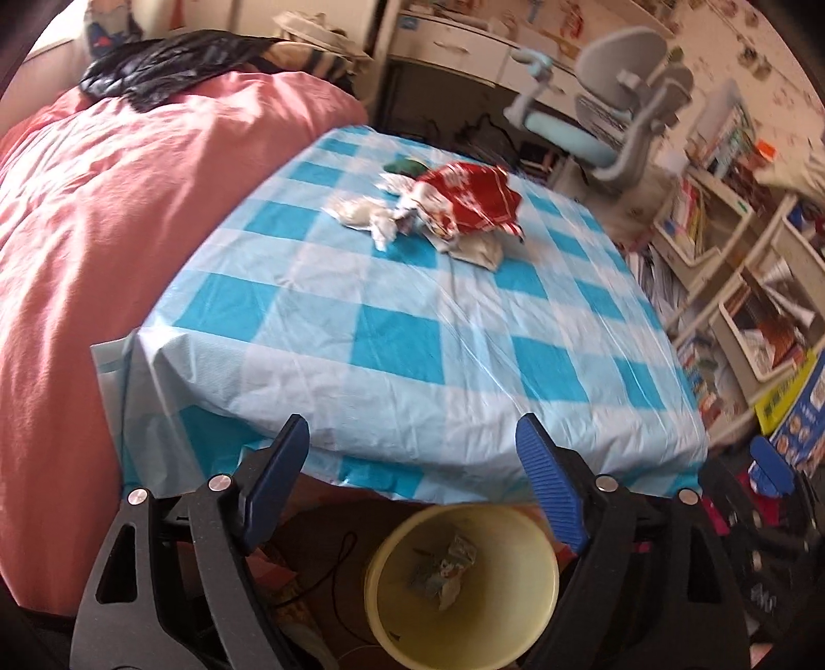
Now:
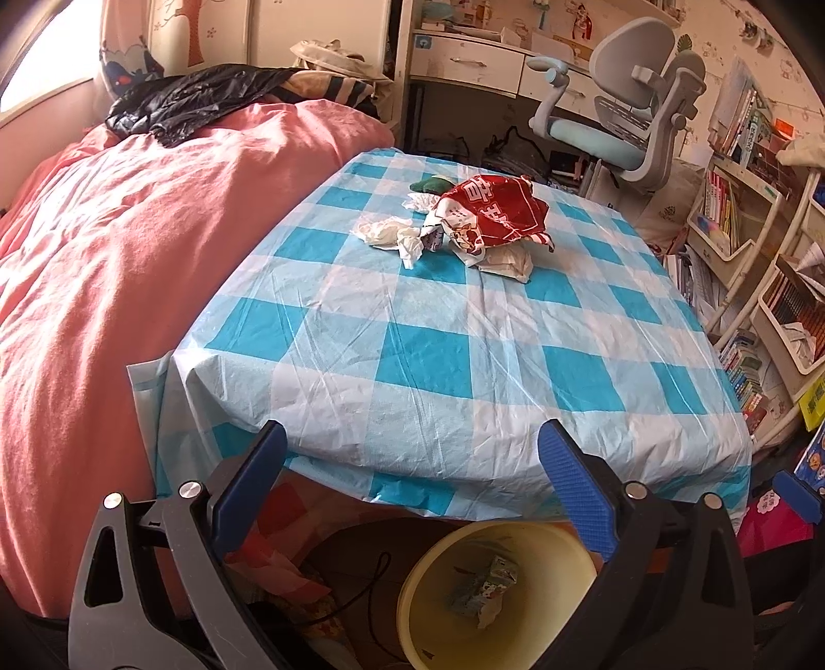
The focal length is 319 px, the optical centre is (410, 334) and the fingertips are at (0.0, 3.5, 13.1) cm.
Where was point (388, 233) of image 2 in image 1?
[361, 213]
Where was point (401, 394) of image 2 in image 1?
[375, 378]
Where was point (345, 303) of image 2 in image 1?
[317, 283]
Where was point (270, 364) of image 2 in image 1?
[242, 345]
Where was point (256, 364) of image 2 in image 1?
[226, 344]
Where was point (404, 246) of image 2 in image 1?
[378, 227]
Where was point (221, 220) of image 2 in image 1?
[192, 191]
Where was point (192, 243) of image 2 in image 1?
[161, 214]
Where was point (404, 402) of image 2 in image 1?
[379, 387]
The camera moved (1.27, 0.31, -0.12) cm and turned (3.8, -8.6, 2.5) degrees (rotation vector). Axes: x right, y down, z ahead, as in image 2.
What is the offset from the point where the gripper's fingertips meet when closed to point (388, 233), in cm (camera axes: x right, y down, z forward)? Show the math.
In image 1: (361, 213)
Lens distortion: too large to triangulate
Depth by eye ~ 27.3 cm
Right of the camera ~ -2.0 cm
Down from the camera ~ -9.0 cm
From the fingertips = (right, down, depth) - fingertips = (-2.0, -9.0, 27.3) - (0.0, 3.5, 13.1) = (-2.0, -12.5, 14.2) cm
Is that point where the fingertips would close? no
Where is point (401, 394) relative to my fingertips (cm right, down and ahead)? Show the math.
In image 1: (375, 378)
Lens distortion: small
Corrected for the turn = (375, 378) rotated by (-3.8, 8.6, -2.5) degrees = (425, 400)
Parallax in x = 425 - 401 = 24 px
Pixels from centre = 425 - 410 = 15 px
Depth = (focal length * move right - pixels from centre * move ahead) / parallax = (319 * 1.27 - 15 * (-0.12)) / 24 = (405.13 - (-1.8)) / 24 = 406.93 / 24 = 17.0 cm
Right of the camera = (x - centre x) * depth / focal length = (401 - 410) * 17.0 / 319 = -0.5 cm
Down from the camera = (y - centre y) * depth / focal length = (394 - 334) * 17.0 / 319 = 3.2 cm
From the fingertips = (right, down, depth) - fingertips = (-0.5, 3.2, 17.0) - (0.0, 3.5, 13.1) = (-0.5, -0.3, 3.9) cm
Is that point where the fingertips would close? no
